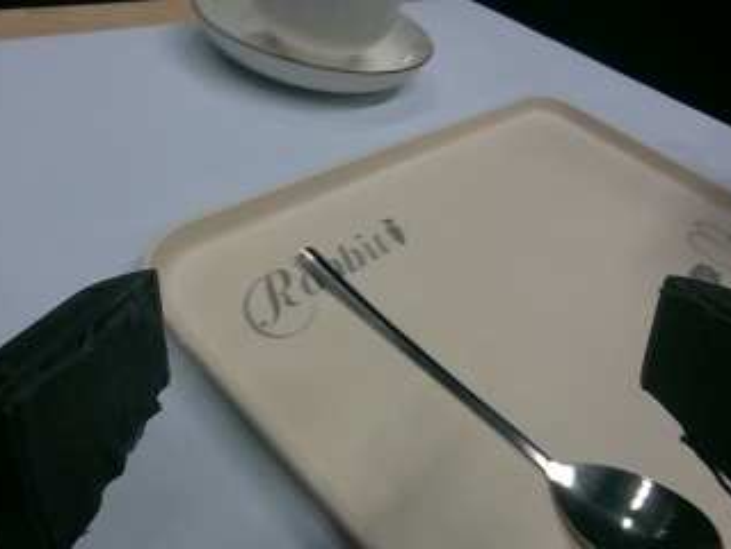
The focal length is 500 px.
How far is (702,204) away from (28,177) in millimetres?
425

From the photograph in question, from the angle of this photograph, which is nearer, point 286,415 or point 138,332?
point 138,332

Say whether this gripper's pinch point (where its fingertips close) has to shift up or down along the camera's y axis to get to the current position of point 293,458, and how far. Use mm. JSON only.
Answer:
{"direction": "down", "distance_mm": 50}

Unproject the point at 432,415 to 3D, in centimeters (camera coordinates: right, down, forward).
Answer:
(2.5, 5.2, 18.2)

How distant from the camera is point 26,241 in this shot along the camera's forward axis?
197 mm

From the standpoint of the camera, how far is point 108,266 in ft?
0.65

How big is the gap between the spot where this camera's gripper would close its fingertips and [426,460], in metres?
0.08

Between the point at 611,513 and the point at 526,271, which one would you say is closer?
the point at 611,513

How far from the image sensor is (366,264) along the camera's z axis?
0.23 meters

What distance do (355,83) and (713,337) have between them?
0.29 metres

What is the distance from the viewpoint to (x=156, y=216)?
8.91 inches

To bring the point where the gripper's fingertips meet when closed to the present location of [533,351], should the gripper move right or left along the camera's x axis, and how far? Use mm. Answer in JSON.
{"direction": "right", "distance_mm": 65}

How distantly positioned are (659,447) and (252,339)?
16.6 cm

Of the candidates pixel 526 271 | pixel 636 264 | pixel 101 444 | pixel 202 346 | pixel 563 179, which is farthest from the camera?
pixel 563 179

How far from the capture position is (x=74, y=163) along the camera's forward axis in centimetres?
23.8

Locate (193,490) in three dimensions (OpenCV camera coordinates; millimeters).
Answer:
(-51, 64, 146)

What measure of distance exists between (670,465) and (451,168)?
19.8cm

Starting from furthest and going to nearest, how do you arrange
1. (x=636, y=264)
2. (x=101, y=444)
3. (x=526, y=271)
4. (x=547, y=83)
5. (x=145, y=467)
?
1. (x=547, y=83)
2. (x=636, y=264)
3. (x=526, y=271)
4. (x=145, y=467)
5. (x=101, y=444)

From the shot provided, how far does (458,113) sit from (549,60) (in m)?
0.22

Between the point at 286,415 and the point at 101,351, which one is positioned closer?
the point at 101,351

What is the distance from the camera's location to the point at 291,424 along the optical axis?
0.17 metres

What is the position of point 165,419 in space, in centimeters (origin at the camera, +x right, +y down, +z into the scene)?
(-6.5, 4.7, 15.9)

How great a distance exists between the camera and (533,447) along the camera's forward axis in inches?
7.20

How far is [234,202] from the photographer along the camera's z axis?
0.23m

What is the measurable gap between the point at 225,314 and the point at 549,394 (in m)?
0.13

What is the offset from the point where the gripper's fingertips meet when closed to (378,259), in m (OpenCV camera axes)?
(-0.003, -0.014, 0.124)

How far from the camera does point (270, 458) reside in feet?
0.52
